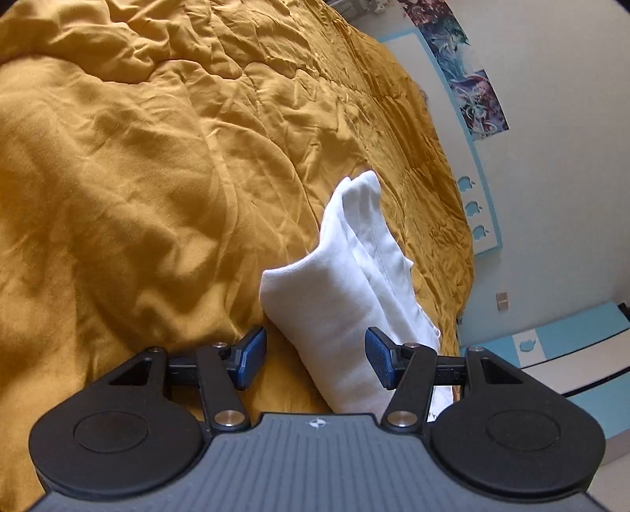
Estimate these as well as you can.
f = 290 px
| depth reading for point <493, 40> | 1.177 meters |
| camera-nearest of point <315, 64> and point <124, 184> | Point <124, 184> |
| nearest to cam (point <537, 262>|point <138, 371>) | Point <138, 371> |
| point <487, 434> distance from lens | 0.048 meters |
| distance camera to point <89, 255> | 0.071 meters |
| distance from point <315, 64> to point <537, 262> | 2.121 meters |
